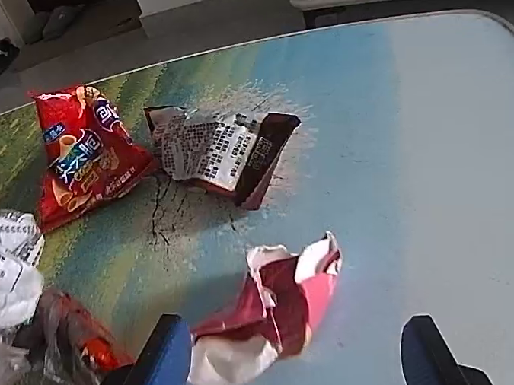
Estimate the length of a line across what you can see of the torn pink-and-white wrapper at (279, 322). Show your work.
Real size ≈ 2.9 cm
Endpoints: (239, 293), (308, 342)
Apparent size = √((308 - 239)² + (342 - 293)²) = 85 px
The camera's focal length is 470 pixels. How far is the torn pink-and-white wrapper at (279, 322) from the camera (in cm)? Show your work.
Distance from the camera = focal length · real size / apparent size = 470 · 2.9 / 85 = 16.0 cm
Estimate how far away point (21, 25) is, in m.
2.078
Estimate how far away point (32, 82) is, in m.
1.686
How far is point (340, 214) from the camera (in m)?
0.209
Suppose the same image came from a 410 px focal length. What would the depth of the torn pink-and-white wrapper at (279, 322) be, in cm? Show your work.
Distance from the camera = focal length · real size / apparent size = 410 · 2.9 / 85 = 14.0 cm
